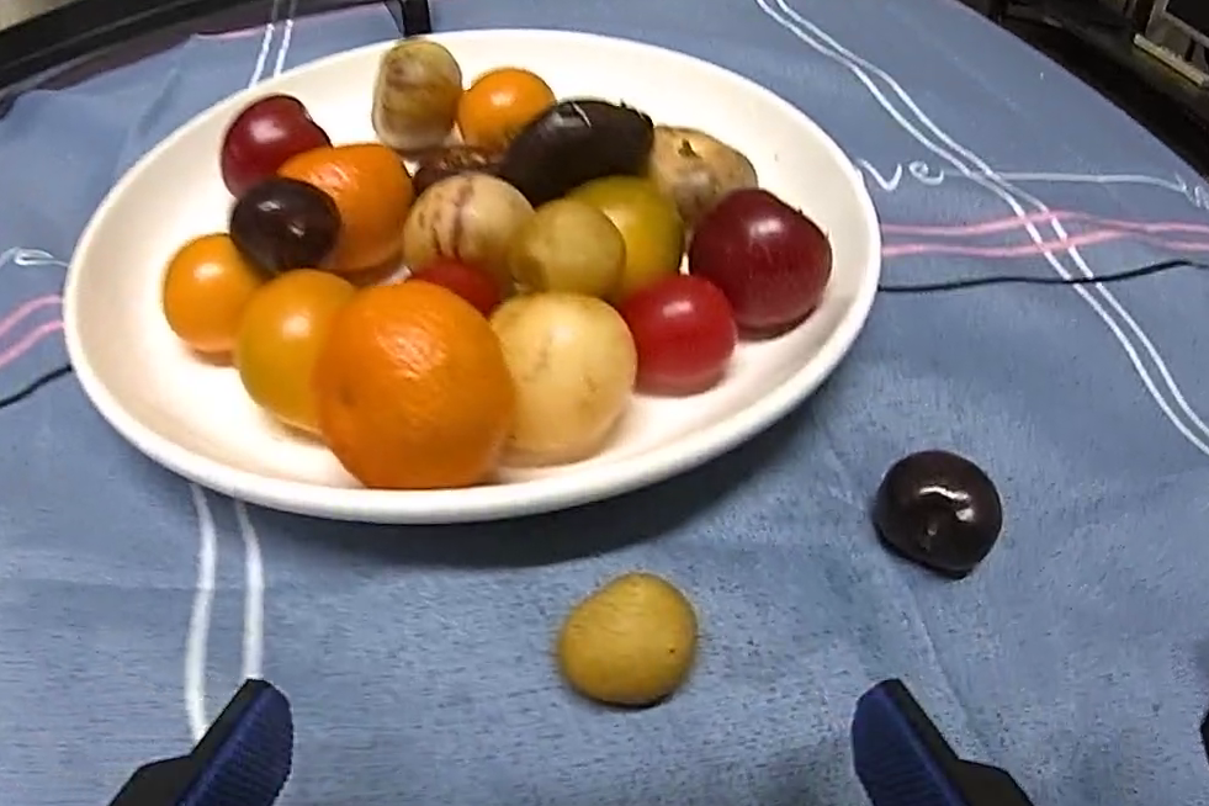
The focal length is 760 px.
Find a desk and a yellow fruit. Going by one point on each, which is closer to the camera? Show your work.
Desk: pixel (1125, 558), depth: about 17.0 cm
Yellow fruit: pixel (629, 641), depth: about 14.0 cm
Depths: 14.0 < 17.0
Answer: yellow fruit
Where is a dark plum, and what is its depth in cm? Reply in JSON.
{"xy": [937, 512], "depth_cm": 16.2}
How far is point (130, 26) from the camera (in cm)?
37.2
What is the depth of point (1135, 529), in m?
0.176
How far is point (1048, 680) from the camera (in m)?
0.151
